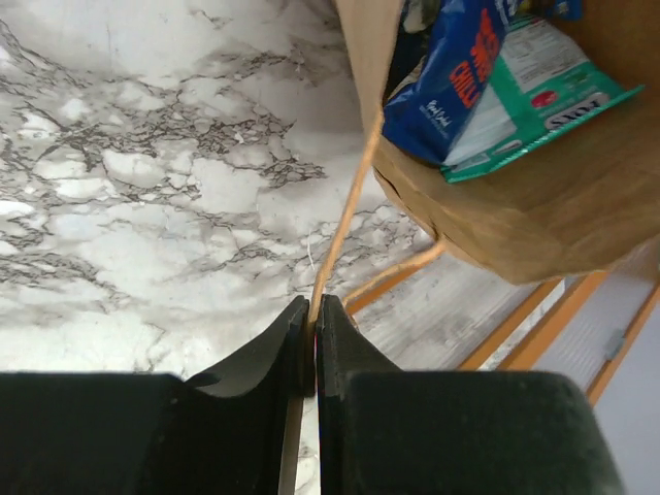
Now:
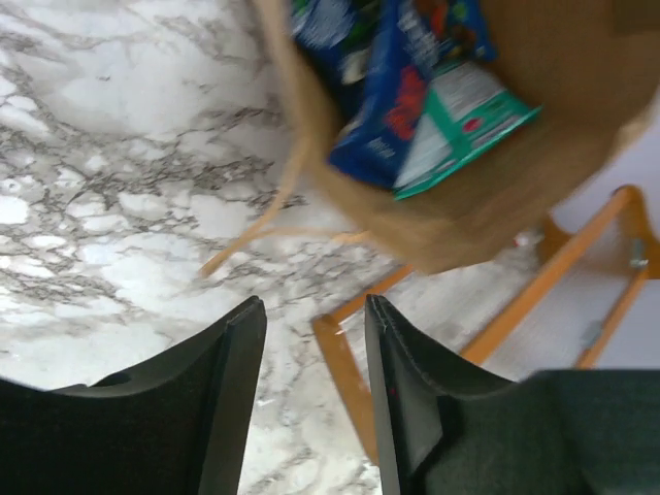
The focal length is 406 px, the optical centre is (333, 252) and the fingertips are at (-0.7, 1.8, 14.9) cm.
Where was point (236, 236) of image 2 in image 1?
[244, 211]
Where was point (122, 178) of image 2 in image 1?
[108, 132]
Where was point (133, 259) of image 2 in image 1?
[119, 234]
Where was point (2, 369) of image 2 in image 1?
out of view
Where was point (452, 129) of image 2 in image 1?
[517, 102]
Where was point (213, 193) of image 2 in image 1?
[220, 157]
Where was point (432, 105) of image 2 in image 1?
[497, 69]
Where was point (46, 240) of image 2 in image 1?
[8, 207]
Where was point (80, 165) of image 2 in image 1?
[54, 111]
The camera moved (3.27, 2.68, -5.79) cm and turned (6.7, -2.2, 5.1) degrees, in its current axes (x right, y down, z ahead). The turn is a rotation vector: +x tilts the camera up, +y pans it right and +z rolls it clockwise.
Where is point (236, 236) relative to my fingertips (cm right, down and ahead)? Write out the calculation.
Match in image 1: (244, 211)
Lens distortion: small
Corrected for the turn = (244, 211) rotated by (-6.7, 2.2, -5.1) degrees = (259, 266)
Parallax in y = 266 - 236 = 30 px
Pixels from centre = 266 - 252 = 14 px
Depth = (focal length · move down - pixels from centre · move ahead) / parallax = (406 · 2.68 - 14 · (-5.79)) / 30 = (1088.08 - (-81.06)) / 30 = 1169.14 / 30 = 39.0 cm
Right of the camera = (x - centre x) · depth / focal length = (236 - 333) · 39.0 / 406 = -9.3 cm
Down from the camera = (y - centre y) · depth / focal length = (236 - 252) · 39.0 / 406 = -1.5 cm
From the fingertips = (right, down, depth) - fingertips = (-9.3, -1.5, 39.0) - (-0.7, 1.8, 14.9) = (-8.6, -3.3, 24.1) cm
Is that point where the fingertips would close? no
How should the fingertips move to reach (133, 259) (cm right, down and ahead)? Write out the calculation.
Match in image 1: (119, 234)
Lens distortion: small
Corrected for the turn = (119, 234) rotated by (-6.7, 2.2, -5.1) degrees = (139, 300)
Parallax in y = 300 - 259 = 41 px
Pixels from centre = 300 - 252 = 48 px
Depth = (focal length · move down - pixels from centre · move ahead) / parallax = (406 · 2.68 - 48 · (-5.79)) / 41 = (1088.08 - (-277.92)) / 41 = 1366 / 41 = 33.3 cm
Right of the camera ≈ -16.6 cm
Down from the camera ≈ 0.5 cm
From the fingertips = (right, down, depth) - fingertips = (-16.6, 0.5, 33.3) - (-0.7, 1.8, 14.9) = (-15.9, -1.3, 18.4) cm
Is that point where the fingertips would close? no
